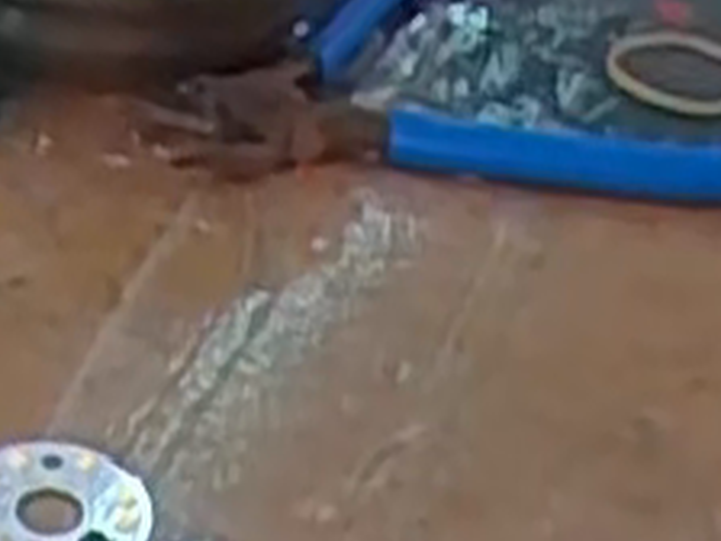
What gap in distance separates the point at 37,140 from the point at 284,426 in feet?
0.317

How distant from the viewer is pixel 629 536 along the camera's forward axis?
31.7 cm

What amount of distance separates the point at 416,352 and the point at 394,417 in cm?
2.0

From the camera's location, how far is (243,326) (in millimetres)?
346

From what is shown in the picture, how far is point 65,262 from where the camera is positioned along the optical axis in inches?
13.93

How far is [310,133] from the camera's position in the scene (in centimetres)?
38.7

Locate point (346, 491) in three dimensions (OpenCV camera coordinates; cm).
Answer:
(-0.2, 3.5, 31.3)

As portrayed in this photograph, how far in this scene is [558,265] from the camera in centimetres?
37.5

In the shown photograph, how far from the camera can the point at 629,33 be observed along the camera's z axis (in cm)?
46.0

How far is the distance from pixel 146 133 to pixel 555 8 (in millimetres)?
122

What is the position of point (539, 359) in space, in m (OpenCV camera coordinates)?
(0.031, 0.016, 0.349)

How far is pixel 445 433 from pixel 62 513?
67 mm

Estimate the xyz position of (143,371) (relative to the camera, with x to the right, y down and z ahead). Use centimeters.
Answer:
(-3.7, 1.7, 33.0)

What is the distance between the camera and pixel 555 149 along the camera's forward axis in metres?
0.391

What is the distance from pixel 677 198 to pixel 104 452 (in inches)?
5.63

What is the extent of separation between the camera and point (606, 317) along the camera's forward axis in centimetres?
36.3

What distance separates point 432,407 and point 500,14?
0.156 m

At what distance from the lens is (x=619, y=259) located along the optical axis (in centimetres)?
38.0
